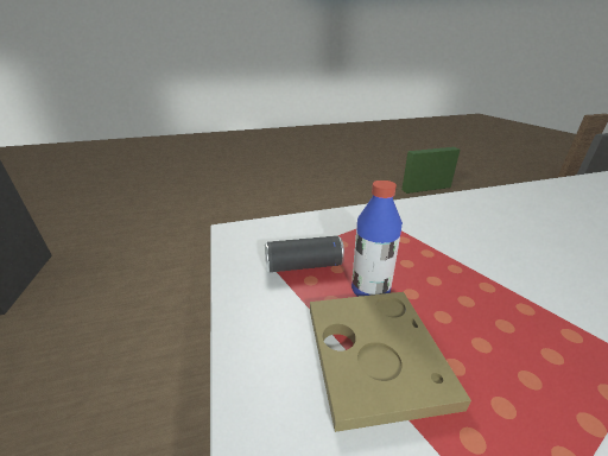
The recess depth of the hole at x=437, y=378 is 0.6cm.
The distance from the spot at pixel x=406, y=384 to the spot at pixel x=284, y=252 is 25.7cm.
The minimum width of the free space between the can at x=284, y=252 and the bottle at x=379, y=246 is 2.9cm.
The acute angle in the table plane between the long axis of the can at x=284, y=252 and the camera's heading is 82°.
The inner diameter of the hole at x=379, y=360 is 5.0cm.
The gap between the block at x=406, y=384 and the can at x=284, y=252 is 8.4cm.
